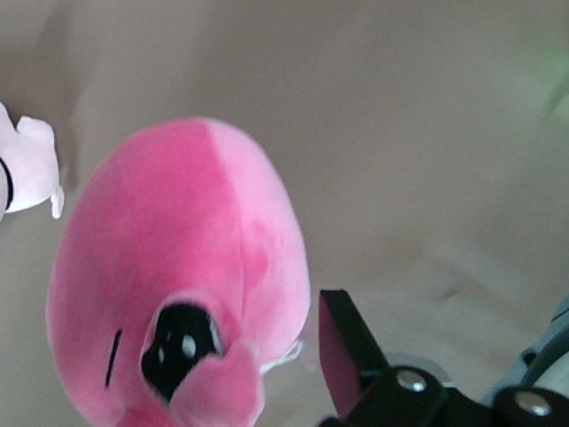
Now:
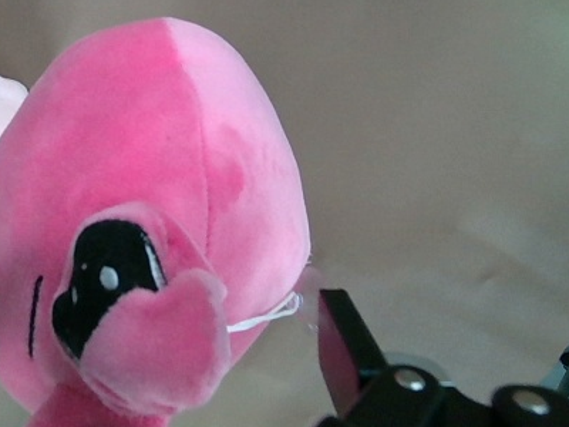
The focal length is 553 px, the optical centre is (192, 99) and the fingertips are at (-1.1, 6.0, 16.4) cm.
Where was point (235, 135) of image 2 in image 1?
[262, 229]
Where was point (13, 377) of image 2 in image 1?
[87, 399]
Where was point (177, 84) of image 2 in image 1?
[221, 189]
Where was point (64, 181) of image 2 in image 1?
[139, 261]
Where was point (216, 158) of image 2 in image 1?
[250, 247]
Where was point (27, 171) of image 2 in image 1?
[108, 249]
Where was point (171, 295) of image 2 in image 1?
[231, 360]
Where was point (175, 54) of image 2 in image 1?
[218, 161]
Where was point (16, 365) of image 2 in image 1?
[91, 391]
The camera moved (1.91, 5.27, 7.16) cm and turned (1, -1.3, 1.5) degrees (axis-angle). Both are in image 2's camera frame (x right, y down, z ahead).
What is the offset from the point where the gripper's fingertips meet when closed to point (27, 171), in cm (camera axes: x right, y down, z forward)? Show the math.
In image 1: (108, 249)
Lens distortion: small
Without the rotation = (108, 249) rotated by (-1, 1.3, -1.5) degrees = (124, 261)
Shift in x = 124 − 27 = 97 px
Pixels from centre = 124 − 192 = -68 px
Depth = (focal length × move right − pixels from centre × move ahead) / shift = (553 × 1.91 − (-68) × 7.16) / 97 = (1056.23 − (-486.88)) / 97 = 1543.11 / 97 = 15.9 cm
Right of the camera = (x − centre x) × depth / focal length = (27 − 192) × 15.9 / 553 = -4.7 cm
Down from the camera = (y − centre y) × depth / focal length = (171 − 99) × 15.9 / 553 = 2.1 cm
Offset = (right, down, depth) − fingertips = (-4.7, 2.1, 15.9) − (-1.1, 6.0, 16.4) = (-3.6, -3.9, -0.5) cm
Between the fingers? no
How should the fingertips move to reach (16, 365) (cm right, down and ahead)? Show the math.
In image 1: (91, 391)
Lens distortion: small
Without the rotation = (91, 391) rotated by (-1, 1.3, -1.5) degrees = (111, 405)
Shift in x = 111 − 16 = 95 px
Pixels from centre = 111 − 192 = -81 px
Depth = (focal length × move right − pixels from centre × move ahead) / shift = (553 × 1.91 − (-81) × 7.16) / 95 = (1056.23 − (-579.96)) / 95 = 1636.19 / 95 = 17.2 cm
Right of the camera = (x − centre x) × depth / focal length = (16 − 192) × 17.2 / 553 = -5.5 cm
Down from the camera = (y − centre y) × depth / focal length = (365 − 99) × 17.2 / 553 = 8.3 cm
Offset = (right, down, depth) − fingertips = (-5.5, 8.3, 17.2) − (-1.1, 6.0, 16.4) = (-4.4, 2.3, 0.8) cm
Between the fingers? no
